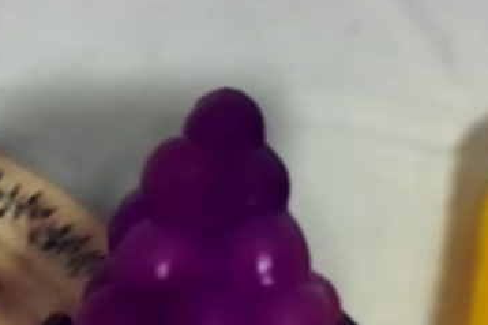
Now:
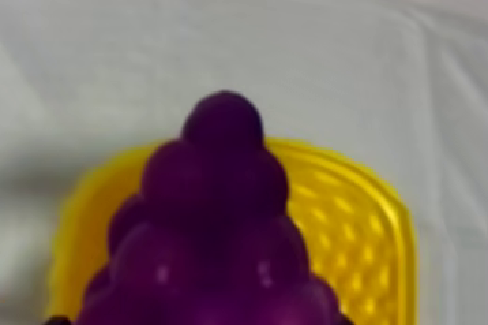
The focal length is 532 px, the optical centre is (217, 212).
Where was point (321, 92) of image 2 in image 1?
out of view
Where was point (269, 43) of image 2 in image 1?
out of view
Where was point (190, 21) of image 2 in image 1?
out of view
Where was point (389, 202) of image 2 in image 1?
out of view
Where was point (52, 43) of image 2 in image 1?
out of view
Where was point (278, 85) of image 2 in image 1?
out of view
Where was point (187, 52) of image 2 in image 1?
out of view
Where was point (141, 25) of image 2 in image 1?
out of view
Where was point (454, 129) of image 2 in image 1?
out of view
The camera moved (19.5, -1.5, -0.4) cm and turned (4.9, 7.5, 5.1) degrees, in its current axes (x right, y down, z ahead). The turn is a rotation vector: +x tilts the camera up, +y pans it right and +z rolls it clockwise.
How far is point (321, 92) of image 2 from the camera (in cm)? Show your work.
Match in image 1: out of view, so can't triangulate
Depth by eye ≈ 37.7 cm
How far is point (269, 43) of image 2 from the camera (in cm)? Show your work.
Match in image 1: out of view, so can't triangulate
Depth by eye ≈ 37.4 cm
